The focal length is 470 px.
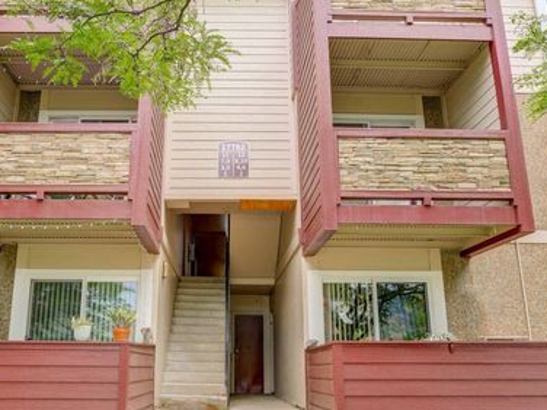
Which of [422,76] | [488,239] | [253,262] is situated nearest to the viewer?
[488,239]

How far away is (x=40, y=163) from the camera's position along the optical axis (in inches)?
247

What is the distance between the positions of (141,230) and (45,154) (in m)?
1.69

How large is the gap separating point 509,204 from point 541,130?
313 centimetres

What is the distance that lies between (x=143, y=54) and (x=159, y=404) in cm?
580

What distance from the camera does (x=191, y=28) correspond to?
4.05 metres

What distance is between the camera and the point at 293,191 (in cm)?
838

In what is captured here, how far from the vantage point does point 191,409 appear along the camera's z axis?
298 inches

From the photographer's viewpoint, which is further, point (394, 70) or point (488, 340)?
point (394, 70)

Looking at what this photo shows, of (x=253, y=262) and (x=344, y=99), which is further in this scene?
(x=253, y=262)

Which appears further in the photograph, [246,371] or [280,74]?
[246,371]

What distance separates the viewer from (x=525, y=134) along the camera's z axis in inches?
348

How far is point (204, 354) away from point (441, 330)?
4216 mm

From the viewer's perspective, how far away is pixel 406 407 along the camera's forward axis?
565 cm

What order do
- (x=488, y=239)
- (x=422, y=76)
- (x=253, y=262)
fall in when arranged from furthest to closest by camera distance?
(x=253, y=262) > (x=422, y=76) > (x=488, y=239)

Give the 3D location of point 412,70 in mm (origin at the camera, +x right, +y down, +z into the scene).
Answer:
(2338, -2288, 8477)

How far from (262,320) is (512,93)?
879cm

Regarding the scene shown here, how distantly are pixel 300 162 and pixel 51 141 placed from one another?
4050mm

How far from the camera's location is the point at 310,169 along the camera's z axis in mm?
7438

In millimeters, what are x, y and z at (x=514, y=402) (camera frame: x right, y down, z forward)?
(2887, 2407, 5842)

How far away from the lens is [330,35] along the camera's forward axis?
283 inches

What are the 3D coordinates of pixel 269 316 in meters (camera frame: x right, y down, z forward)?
(-0.16, 3.17, 13.13)

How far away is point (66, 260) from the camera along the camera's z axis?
289 inches
